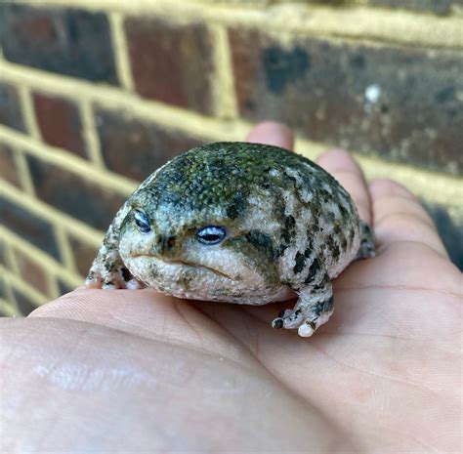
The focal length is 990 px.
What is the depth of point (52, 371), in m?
0.196
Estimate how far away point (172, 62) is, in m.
0.308
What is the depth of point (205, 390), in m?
0.198
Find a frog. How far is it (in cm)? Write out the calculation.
Pixel: (236, 231)
Edge pixels: (107, 231), (373, 235)
Size in the image = √((373 − 107)² + (235 − 231)²) = 266 px
Actual size ≈ 6.0 cm
Depth = focal length × actual size ÷ size in the image = 990 × 6.0 ÷ 266 = 22.3 cm
